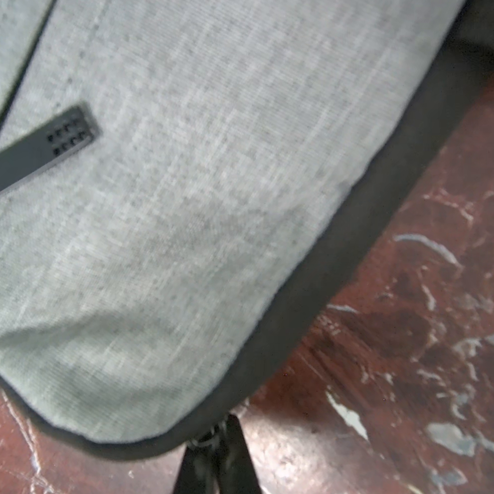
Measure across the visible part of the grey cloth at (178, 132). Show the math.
Physical size ≈ 8.3 cm
Edges: (36, 54), (331, 216)
Size in pixels = sqrt((331 - 36)^2 + (216 - 54)^2) = 337 px
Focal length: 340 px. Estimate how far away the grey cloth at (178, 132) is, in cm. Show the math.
Distance from the camera = focal length * physical size / size in pixels = 340 * 8.3 / 337 = 8.4 cm
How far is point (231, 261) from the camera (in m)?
0.086
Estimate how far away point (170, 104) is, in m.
0.081
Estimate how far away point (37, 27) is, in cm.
8.4
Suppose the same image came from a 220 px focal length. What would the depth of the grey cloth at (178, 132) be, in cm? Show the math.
Distance from the camera = focal length * physical size / size in pixels = 220 * 8.3 / 337 = 5.4 cm
